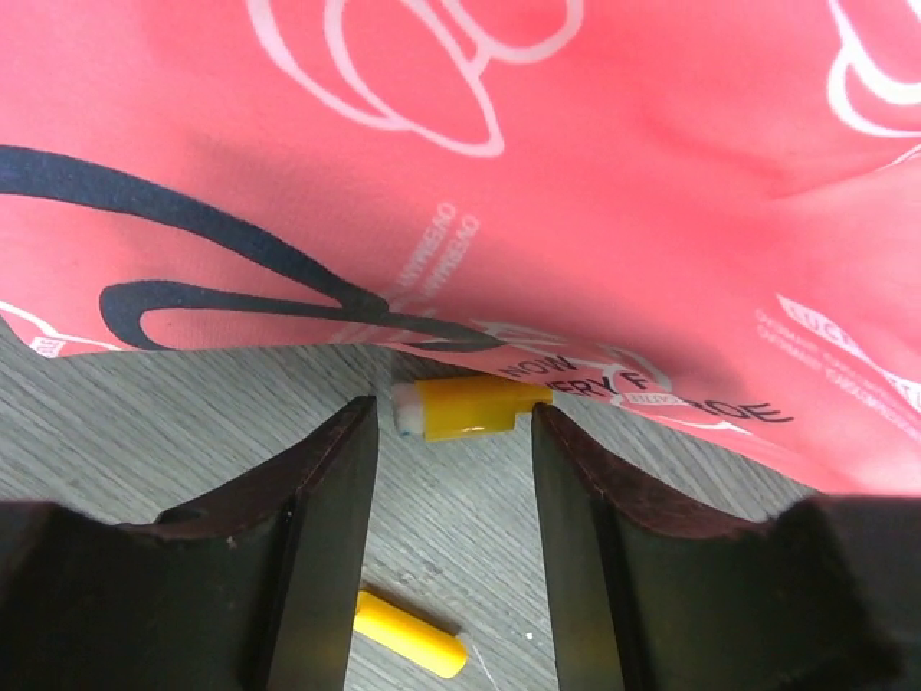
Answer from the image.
After a quarter turn to the right, which edge would the pink bag @ (641, 208) be closer to, the bottom or top? -> bottom
Left or right: which direction should I push the pink bag @ (641, 208) to widen its gap from the photo's centre line? -> right
